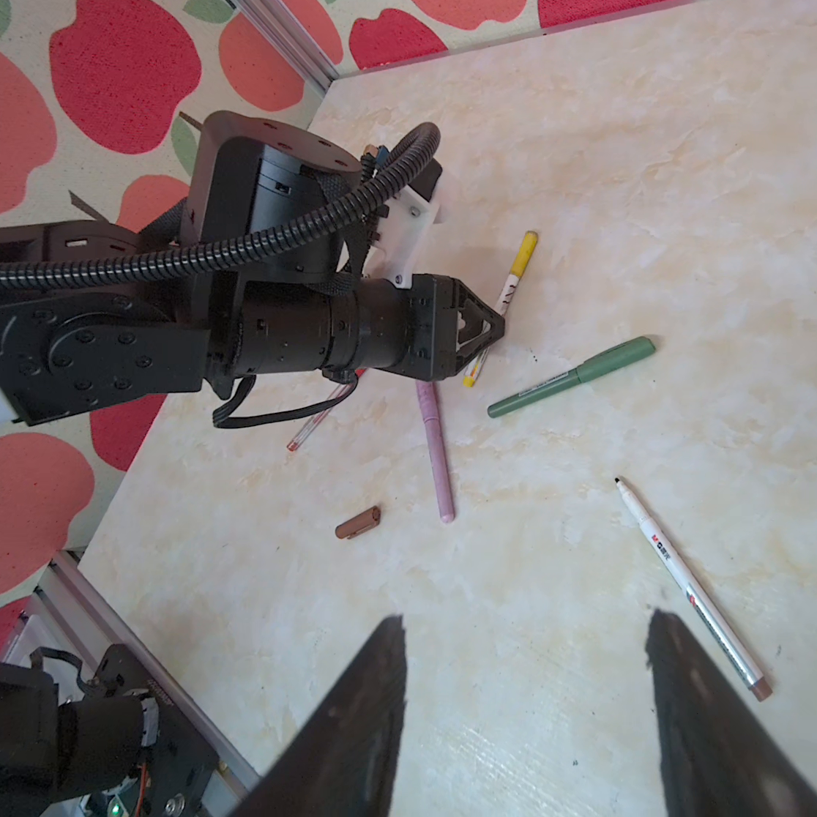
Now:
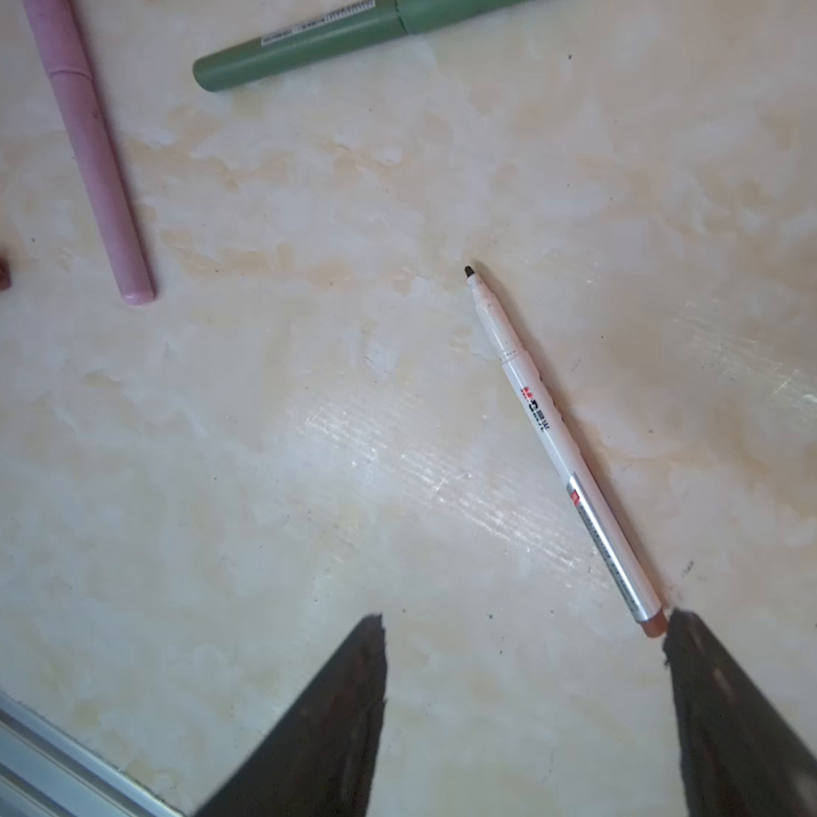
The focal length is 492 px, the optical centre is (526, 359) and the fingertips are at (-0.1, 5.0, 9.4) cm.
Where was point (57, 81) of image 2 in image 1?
[426, 423]
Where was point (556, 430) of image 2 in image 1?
[675, 559]
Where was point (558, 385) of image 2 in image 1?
[673, 537]
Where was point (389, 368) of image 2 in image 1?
[578, 541]
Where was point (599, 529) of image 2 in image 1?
[714, 626]
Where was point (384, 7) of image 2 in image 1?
[570, 374]
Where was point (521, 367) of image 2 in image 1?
[650, 525]
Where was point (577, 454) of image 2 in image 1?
[690, 575]
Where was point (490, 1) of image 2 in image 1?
[616, 365]
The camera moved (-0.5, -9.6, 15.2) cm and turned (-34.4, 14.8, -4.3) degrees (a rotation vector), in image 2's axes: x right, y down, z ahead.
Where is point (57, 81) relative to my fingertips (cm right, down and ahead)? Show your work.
Same point in image 1: (426, 423)
Lens distortion: small
Corrected for the turn = (426, 423) rotated by (34.4, -14.8, 4.3) degrees = (264, 81)
Shift in x = 264 - 57 = 207 px
Pixels from centre = 264 - 526 = -262 px
Depth = (focal length * move right - pixels from centre * move ahead) / shift = (492 * (-0.5) - (-262) * 15.2) / 207 = (-246 - (-3982.4)) / 207 = 3736.4 / 207 = 18.1 cm
Right of the camera ≈ -17.3 cm
Down from the camera ≈ -9.6 cm
From the fingertips = (right, down, depth) - fingertips = (-17.3, -9.6, 18.1) - (-0.1, 5.0, 9.4) = (-17.2, -14.6, 8.7) cm
Would the fingertips close on that exact spot? no
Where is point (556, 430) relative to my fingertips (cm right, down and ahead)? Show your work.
Same point in image 1: (675, 559)
Lens distortion: small, but non-square pixels can throw off triangulation
Depth by eye ≈ 16.3 cm
Right of the camera ≈ 1.0 cm
Down from the camera ≈ 2.2 cm
From the fingertips = (right, down, depth) - fingertips = (1.0, 2.2, 16.3) - (-0.1, 5.0, 9.4) = (1.1, -2.8, 6.9) cm
Would the fingertips close on that exact spot? no
